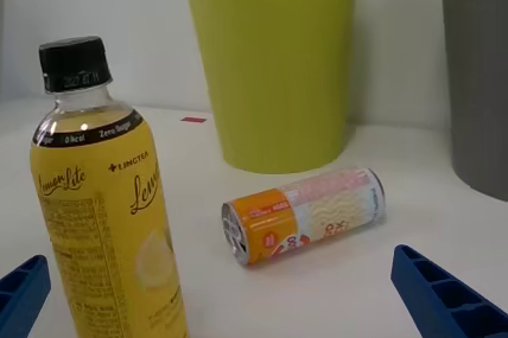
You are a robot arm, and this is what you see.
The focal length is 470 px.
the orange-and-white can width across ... 0.05 metres
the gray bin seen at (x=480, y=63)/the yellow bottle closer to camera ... the yellow bottle
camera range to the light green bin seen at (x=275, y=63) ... 0.49 metres
